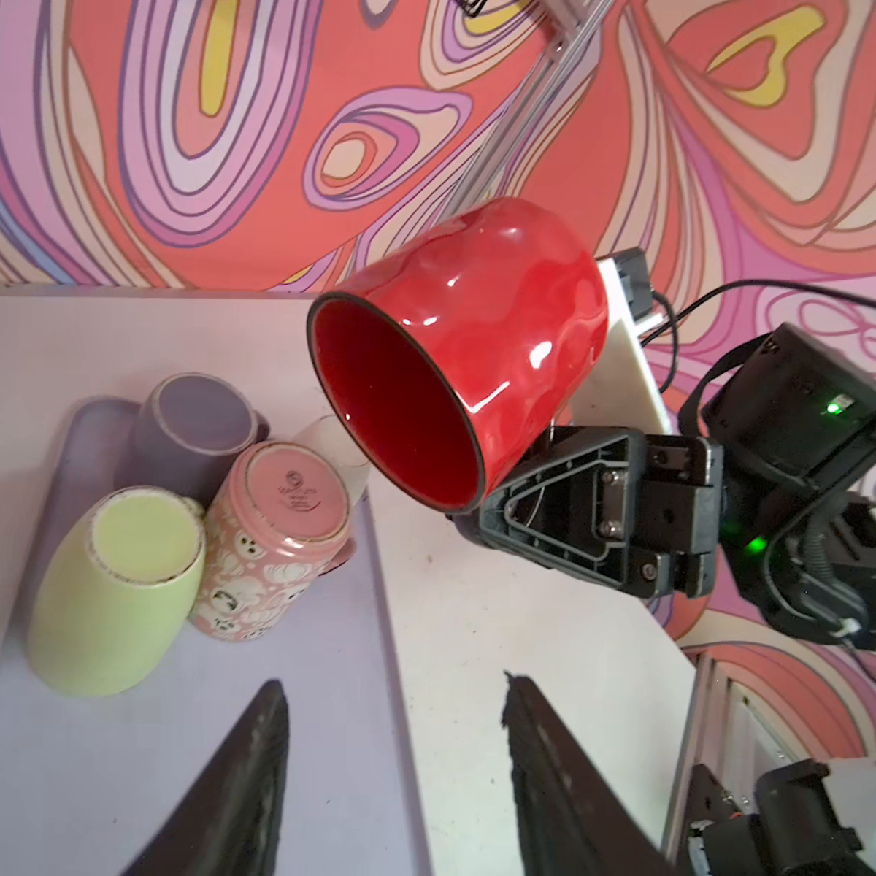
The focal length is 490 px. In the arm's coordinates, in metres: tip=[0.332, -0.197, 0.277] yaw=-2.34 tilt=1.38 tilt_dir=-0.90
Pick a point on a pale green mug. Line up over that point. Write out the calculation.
Pale green mug: pixel (118, 588)
Going straight down, the gripper lands: below the picture
Offset right in the picture ≈ -0.053 m
Offset up in the picture ≈ 0.098 m
Picture right, in the arm's axes = (cos(yaw), sin(yaw)) = (cos(-2.34), sin(-2.34)) = (-0.696, -0.718)
Picture up, in the arm's axes = (-sin(yaw), cos(yaw)) = (0.718, -0.696)
Move = offset right × picture right + offset up × picture up = -0.053 × (-0.696, -0.718) + 0.098 × (0.718, -0.696) = (0.107, -0.030) m
Target = tip + move = (0.332, -0.197) + (0.107, -0.030) = (0.439, -0.227) m
Length of the move = √(0.107² + (-0.030)²) = 0.111 m
Lined up before moving (within 0.02 m)? 0.111 ≥ 0.02, so no
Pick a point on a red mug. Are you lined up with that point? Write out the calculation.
Red mug: pixel (459, 339)
Going straight down, the gripper lands: below the picture
Offset right in the picture ≈ 0.004 m
Offset up in the picture ≈ 0.089 m
Picture right, in the arm's axes = (cos(yaw), sin(yaw)) = (cos(-2.34), sin(-2.34)) = (-0.696, -0.718)
Picture up, in the arm's axes = (-sin(yaw), cos(yaw)) = (0.718, -0.696)
Move = offset right × picture right + offset up × picture up = 0.004 × (-0.696, -0.718) + 0.089 × (0.718, -0.696) = (0.061, -0.065) m
Target = tip + move = (0.332, -0.197) + (0.061, -0.065) = (0.393, -0.262) m
Length of the move = √(0.061² + (-0.065)²) = 0.089 m
Lined up (within 0.02 m)? 0.089 ≥ 0.02, so no
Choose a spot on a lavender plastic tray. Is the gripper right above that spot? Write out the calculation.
Lavender plastic tray: pixel (74, 774)
Going straight down, the gripper lands: below the picture
Offset right in the picture ≈ -0.035 m
Offset up in the picture ≈ 0.054 m
Picture right, in the arm's axes = (cos(yaw), sin(yaw)) = (cos(-2.34), sin(-2.34)) = (-0.696, -0.718)
Picture up, in the arm's axes = (-sin(yaw), cos(yaw)) = (0.718, -0.696)
Move = offset right × picture right + offset up × picture up = -0.035 × (-0.696, -0.718) + 0.054 × (0.718, -0.696) = (0.063, -0.012) m
Target = tip + move = (0.332, -0.197) + (0.063, -0.012) = (0.395, -0.209) m
Length of the move = √(0.063² + (-0.012)²) = 0.064 m
Lined up (within 0.02 m)? 0.064 ≥ 0.02, so no
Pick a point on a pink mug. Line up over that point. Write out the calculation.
Pink mug: pixel (279, 512)
Going straight down, the gripper lands: below the picture
Offset right in the picture ≈ 0.012 m
Offset up in the picture ≈ 0.162 m
Picture right, in the arm's axes = (cos(yaw), sin(yaw)) = (cos(-2.34), sin(-2.34)) = (-0.696, -0.718)
Picture up, in the arm's axes = (-sin(yaw), cos(yaw)) = (0.718, -0.696)
Move = offset right × picture right + offset up × picture up = 0.012 × (-0.696, -0.718) + 0.162 × (0.718, -0.696) = (0.108, -0.121) m
Target = tip + move = (0.332, -0.197) + (0.108, -0.121) = (0.440, -0.318) m
Length of the move = √(0.108² + (-0.121)²) = 0.162 m
Lined up before moving (within 0.02 m)? 0.162 ≥ 0.02, so no
